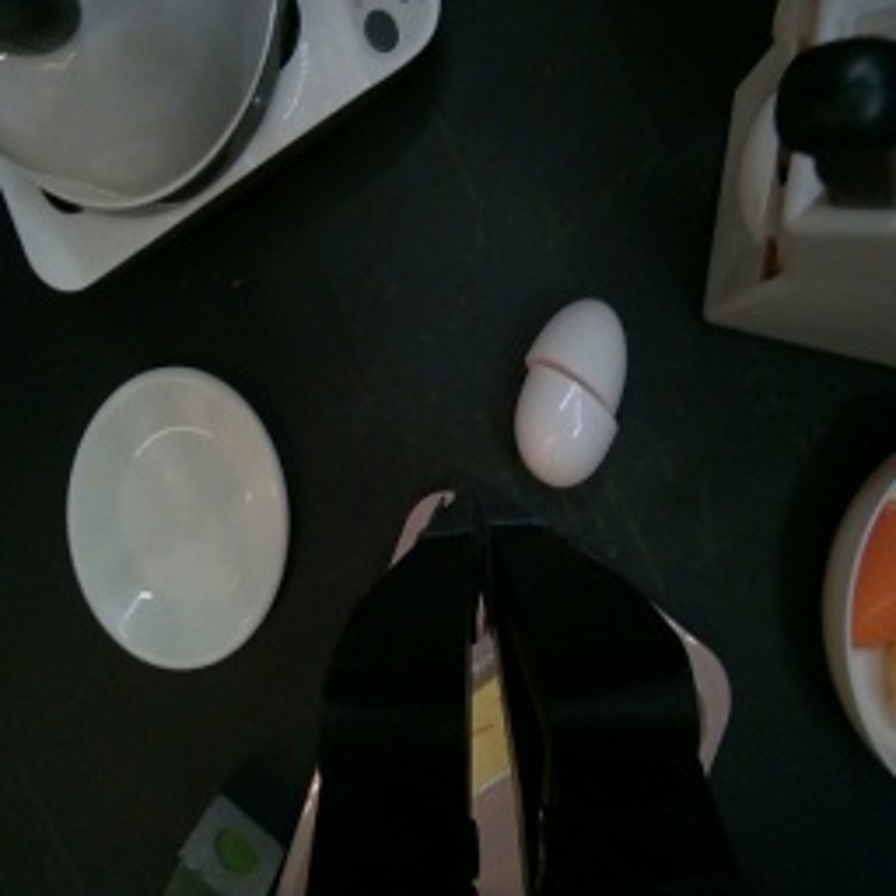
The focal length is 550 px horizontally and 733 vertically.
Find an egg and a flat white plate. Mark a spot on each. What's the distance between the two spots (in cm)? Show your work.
Egg: pixel (572, 386), depth ~ 21.5 cm
Flat white plate: pixel (176, 519), depth ~ 25.1 cm
Difference across the image ~ 17.8 cm
Depth difference = 25.1 - 21.5 = 3.6 cm
Total distance = sqrt(difference across the image**2 + depth difference**2) = sqrt(17.8**2 + 3.6**2) = 18.2 cm
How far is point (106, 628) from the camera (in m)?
0.249
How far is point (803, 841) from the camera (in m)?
0.244
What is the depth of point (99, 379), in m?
0.257
